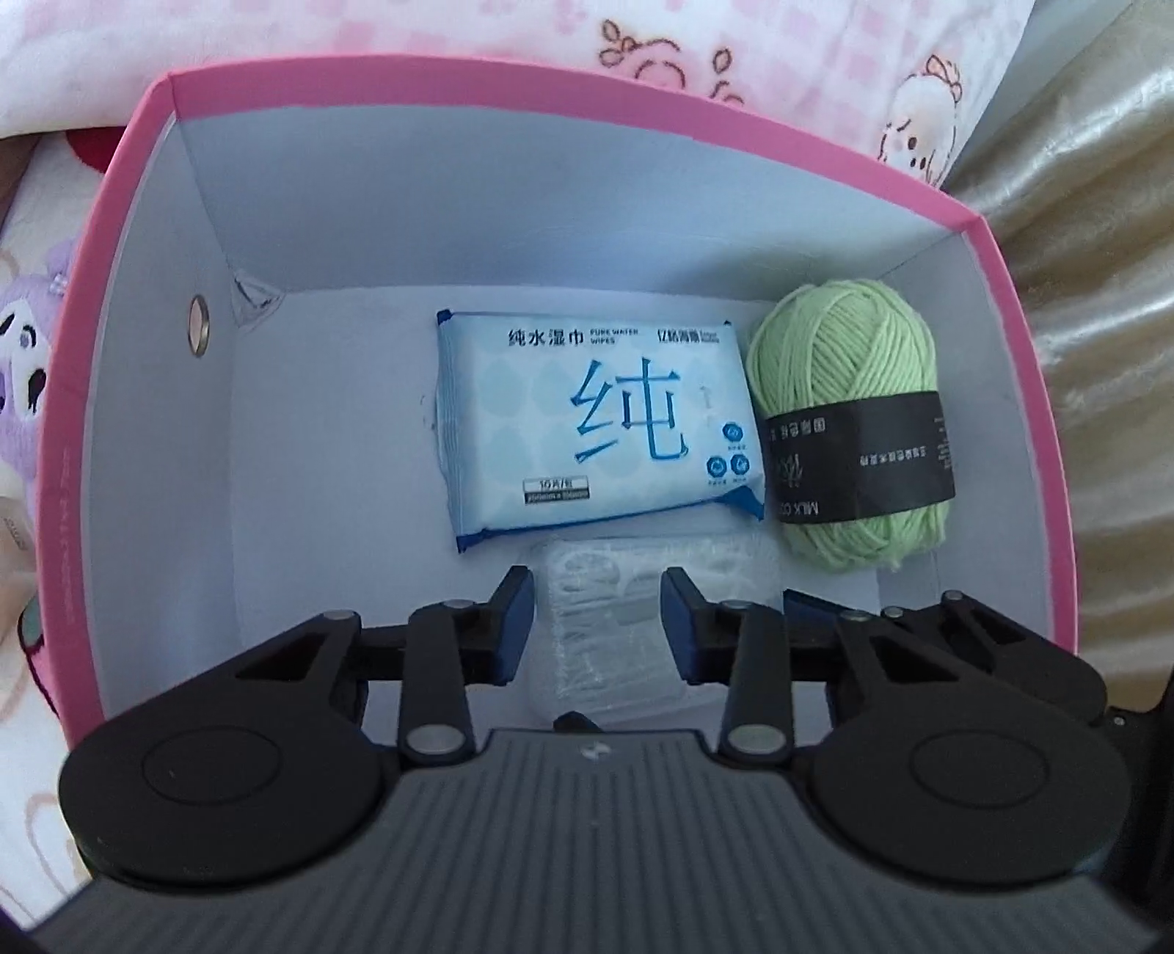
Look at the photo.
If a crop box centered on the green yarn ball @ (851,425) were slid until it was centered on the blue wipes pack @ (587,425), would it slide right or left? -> left
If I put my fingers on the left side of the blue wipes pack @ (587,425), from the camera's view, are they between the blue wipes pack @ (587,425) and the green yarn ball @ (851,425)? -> no
